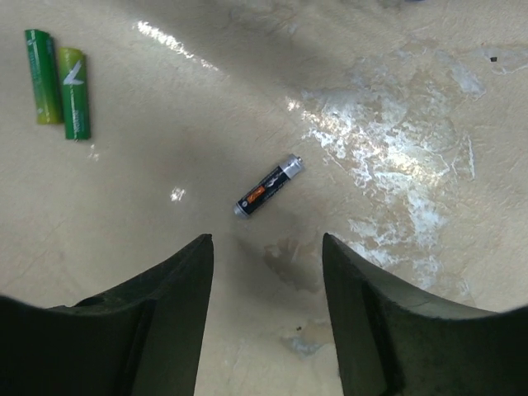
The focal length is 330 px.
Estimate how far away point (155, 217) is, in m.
0.176
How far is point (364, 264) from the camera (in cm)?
10.6
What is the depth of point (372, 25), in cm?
15.7
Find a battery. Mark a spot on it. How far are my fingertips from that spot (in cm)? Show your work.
Where the fingertips would meet: pixel (267, 242), depth ≈ 14.9 cm
Battery: pixel (283, 173), depth ≈ 16.3 cm
Forward = object depth − fingertip depth = 16.3 − 14.9 = 1.4 cm
Right of the fingertips ≈ 0.8 cm
Down from the fingertips ≈ -3.3 cm
Straight-line distance = √(forward² + right² + down²) = √(1.4² + 0.8² + (-3.3)²) = 3.7 cm
